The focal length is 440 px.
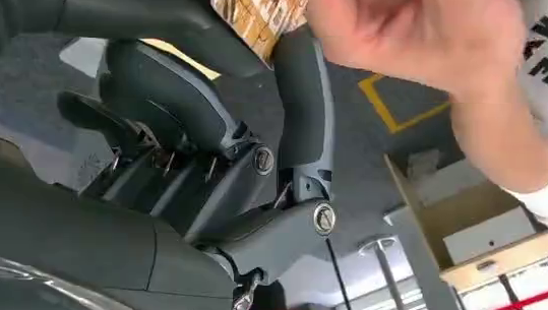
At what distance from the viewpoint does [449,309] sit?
2.78 metres

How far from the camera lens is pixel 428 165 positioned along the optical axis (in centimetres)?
261.4

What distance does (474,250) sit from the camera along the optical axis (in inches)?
80.62

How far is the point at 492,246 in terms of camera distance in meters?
2.00
